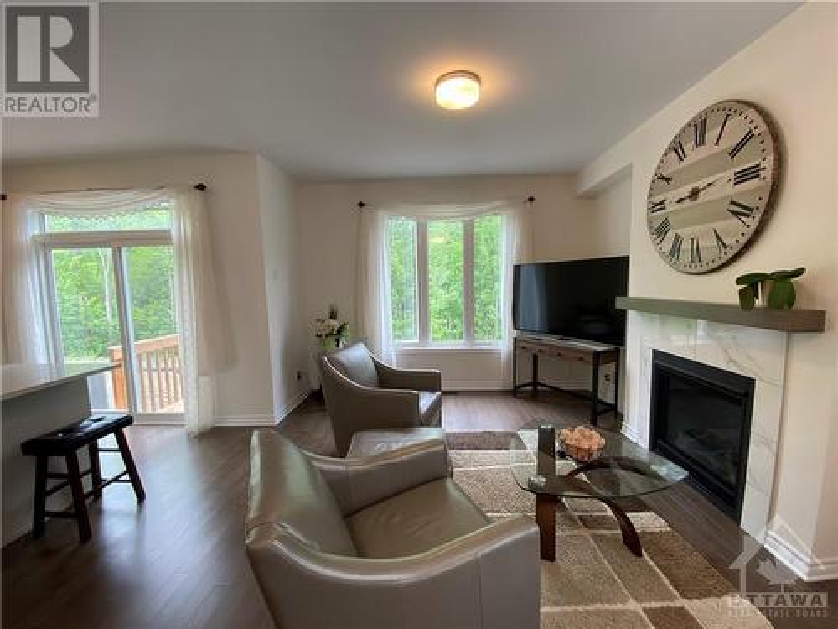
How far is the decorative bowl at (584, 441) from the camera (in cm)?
193.6
